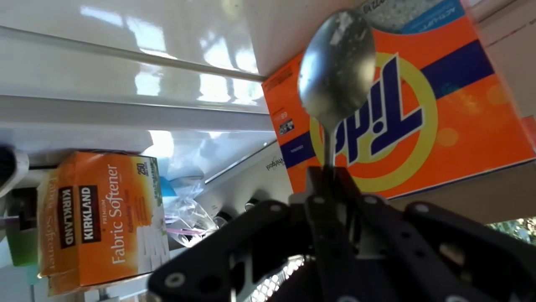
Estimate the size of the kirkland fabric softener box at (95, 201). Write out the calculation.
Real size ≈ 18.5 cm
Edges: (89, 152), (107, 283)
Apparent size = √((107 - 89)² + (283 - 152)²) = 132 px
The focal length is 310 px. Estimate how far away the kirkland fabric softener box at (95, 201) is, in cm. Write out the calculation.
Depth = focal length · real size / apparent size = 310 · 18.5 / 132 = 43.4 cm
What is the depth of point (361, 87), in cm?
14.5
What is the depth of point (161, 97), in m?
0.367
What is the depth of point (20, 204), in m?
0.486
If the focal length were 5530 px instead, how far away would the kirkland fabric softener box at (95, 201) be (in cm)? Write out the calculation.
Depth = focal length · real size / apparent size = 5530 · 18.5 / 132 = 775.0 cm
